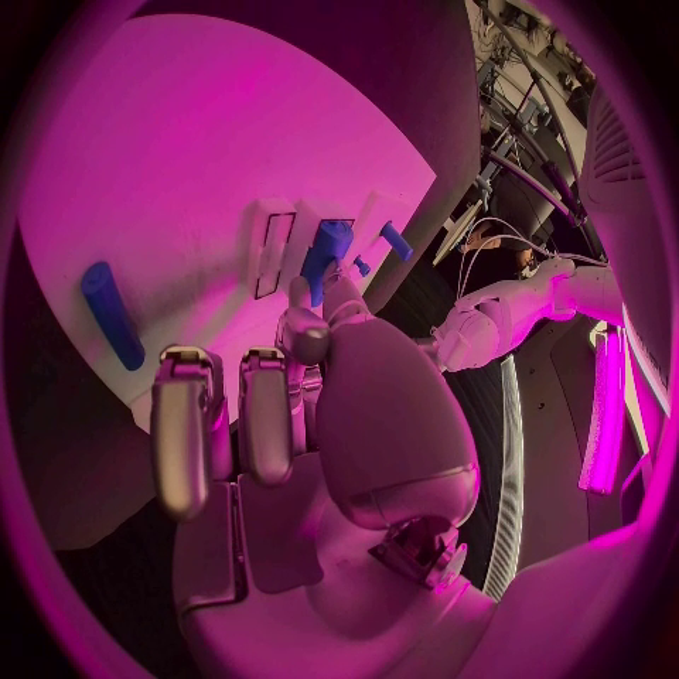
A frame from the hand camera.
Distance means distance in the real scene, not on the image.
I'm wondering how far the point at (444,338) is from the point at (492,451). No need to be exact. Use a full sentence.
=> The segment joining the point at (492,451) and the point at (444,338) has a length of 203 centimeters.
How much is the distance from the point at (418,153) to the point at (497,416)? No need to be exact. Use a full sentence.
=> The distance of the point at (418,153) from the point at (497,416) is about 259 centimeters.
The point at (311,153) or the point at (418,153): which one is farther away from the camera? Use a full sentence.
=> Of the point at (311,153) and the point at (418,153), the one with the larger depth is the point at (418,153).
How distant is the point at (311,153) from the point at (181,310)? No need to be exact. Use a full sentence.
=> A string stretched from the point at (181,310) to the point at (311,153) would measure 11 centimeters.
Camera distance of the point at (181,310)? No need to be exact. Use a full sentence.
=> The camera sees the point at (181,310) at a depth of 9 centimeters.
Depth to the point at (444,338), please. No need to be exact. Use a full sentence.
=> The point at (444,338) lies at roughly 30 centimeters from the camera.
